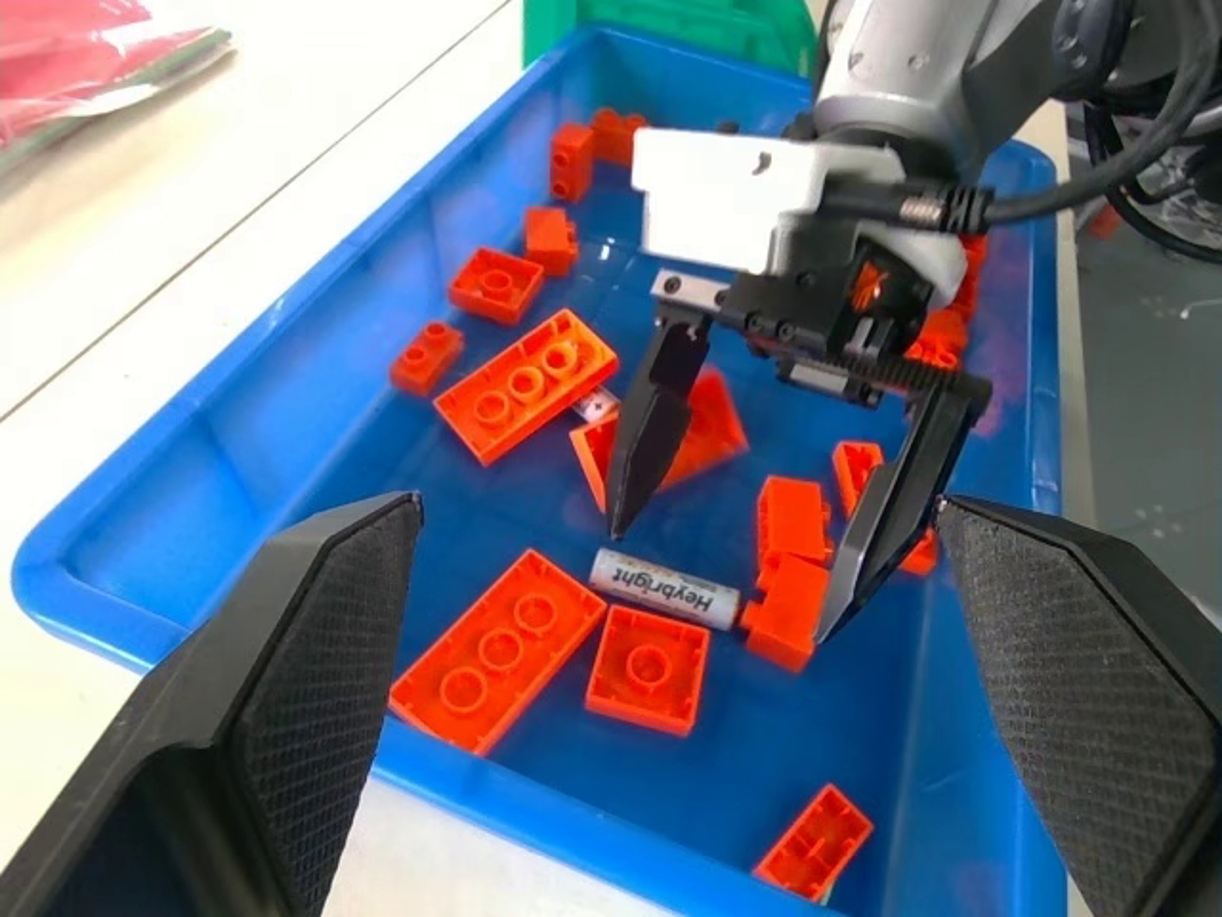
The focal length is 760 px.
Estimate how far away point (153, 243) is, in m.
0.311
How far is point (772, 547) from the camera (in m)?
0.235
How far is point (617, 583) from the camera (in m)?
0.224
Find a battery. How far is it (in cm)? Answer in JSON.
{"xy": [676, 593], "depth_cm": 22.3}
